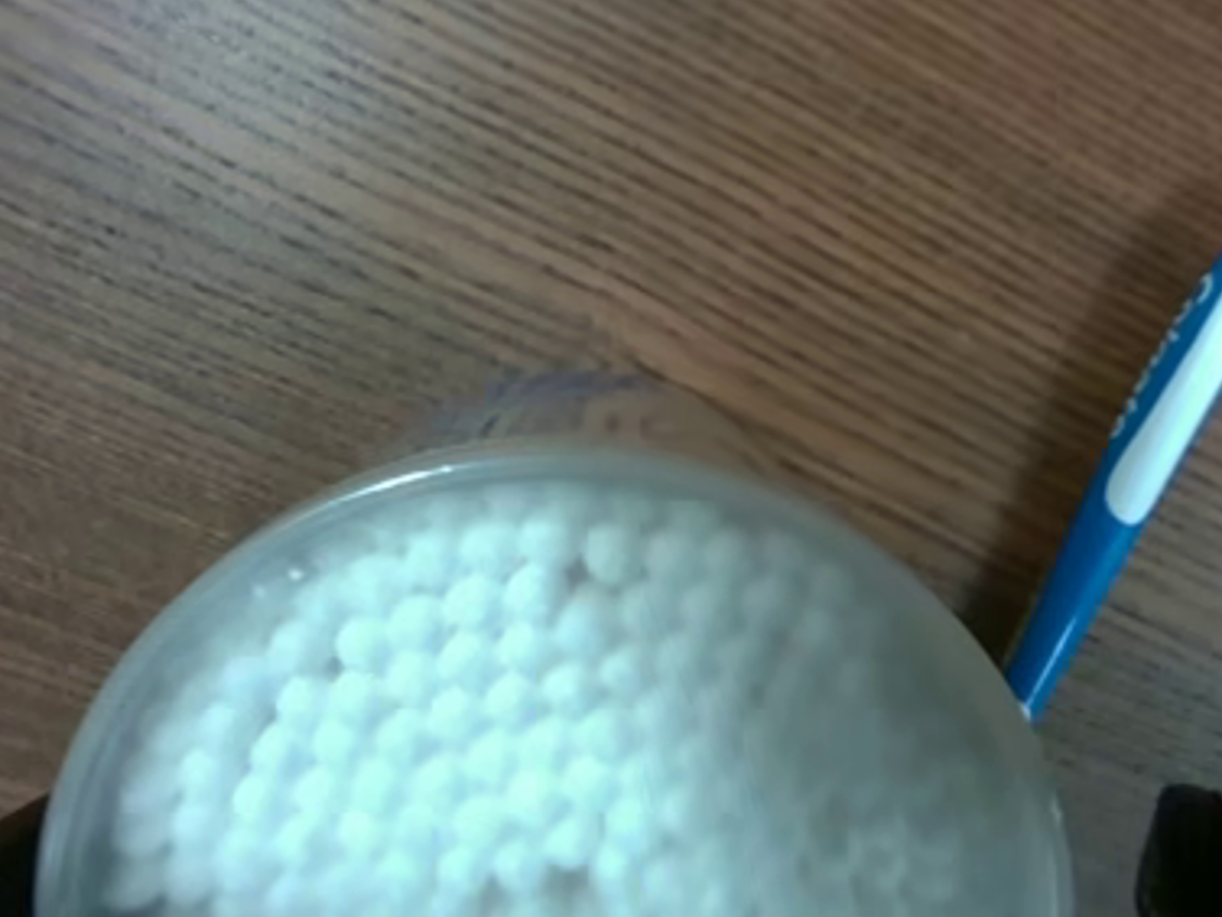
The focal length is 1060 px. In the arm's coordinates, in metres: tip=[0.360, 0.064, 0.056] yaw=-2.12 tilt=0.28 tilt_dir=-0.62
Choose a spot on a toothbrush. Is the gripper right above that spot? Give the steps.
Toothbrush: pixel (1220, 317)
Where the gripper would land: (630, 838)
Gap right in the image: about 0.083 m
Gap up in the image: about 0.046 m
Image right, in the arm's axes = (cos(yaw), sin(yaw)) = (cos(-2.12), sin(-2.12)) = (-0.522, -0.853)
Image up, in the arm's axes = (-sin(yaw), cos(yaw)) = (0.853, -0.522)
Move = gap right * image right + gap up * image up = 0.083 * (-0.522, -0.853) + 0.046 * (0.853, -0.522) = (-0.004, -0.095) m
New position = tip + move = (0.360, 0.064) + (-0.004, -0.095) = (0.356, -0.031) m
Distance to move = sqrt((-0.004)^2 + (-0.095)^2) = 0.095 m
Lined up (within 0.02 m)? 0.095 >= 0.02, so no
